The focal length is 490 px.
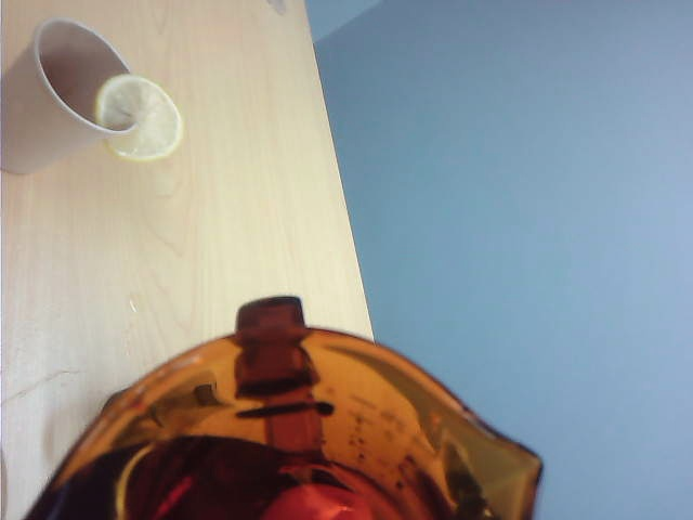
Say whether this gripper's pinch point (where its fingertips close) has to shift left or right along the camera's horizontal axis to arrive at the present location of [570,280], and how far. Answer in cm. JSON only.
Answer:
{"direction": "right", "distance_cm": 63.6}

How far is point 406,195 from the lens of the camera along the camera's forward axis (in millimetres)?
1821

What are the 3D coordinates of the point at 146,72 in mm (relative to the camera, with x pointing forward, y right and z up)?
(494, -206, 186)

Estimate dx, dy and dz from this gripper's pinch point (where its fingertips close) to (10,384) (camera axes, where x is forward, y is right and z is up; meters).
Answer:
(0.196, -0.194, -0.037)

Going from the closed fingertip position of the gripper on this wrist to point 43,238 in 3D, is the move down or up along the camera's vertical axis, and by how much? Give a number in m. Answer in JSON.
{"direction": "up", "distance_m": 0.051}

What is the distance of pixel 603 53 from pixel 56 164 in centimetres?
166.5

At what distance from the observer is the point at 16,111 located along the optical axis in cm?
29.2

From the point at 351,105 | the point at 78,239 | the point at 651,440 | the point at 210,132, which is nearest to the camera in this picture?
the point at 78,239

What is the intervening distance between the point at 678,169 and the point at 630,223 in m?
0.19

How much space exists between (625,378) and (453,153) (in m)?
0.91

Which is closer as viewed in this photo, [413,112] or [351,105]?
[413,112]

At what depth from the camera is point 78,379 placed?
12.96 inches

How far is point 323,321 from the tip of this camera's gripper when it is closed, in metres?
0.54

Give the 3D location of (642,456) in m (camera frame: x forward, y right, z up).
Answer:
(1.224, 0.719, -0.491)

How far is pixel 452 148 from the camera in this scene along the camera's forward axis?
69.81 inches

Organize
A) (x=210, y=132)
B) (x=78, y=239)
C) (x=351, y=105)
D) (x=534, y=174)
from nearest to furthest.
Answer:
1. (x=78, y=239)
2. (x=210, y=132)
3. (x=534, y=174)
4. (x=351, y=105)

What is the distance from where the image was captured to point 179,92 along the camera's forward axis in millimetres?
530

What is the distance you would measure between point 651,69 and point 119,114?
5.287 ft

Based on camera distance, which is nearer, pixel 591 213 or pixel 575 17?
pixel 591 213

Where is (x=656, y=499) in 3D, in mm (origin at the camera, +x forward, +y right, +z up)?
(1186, 734, -583)

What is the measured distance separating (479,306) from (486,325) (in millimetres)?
67

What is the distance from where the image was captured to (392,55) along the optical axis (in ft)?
6.76

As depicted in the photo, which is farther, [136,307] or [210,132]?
[210,132]

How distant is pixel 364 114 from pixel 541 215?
2.948ft

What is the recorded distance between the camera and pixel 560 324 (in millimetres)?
1410

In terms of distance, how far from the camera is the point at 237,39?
2.249 ft

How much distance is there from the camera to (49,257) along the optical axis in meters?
0.34
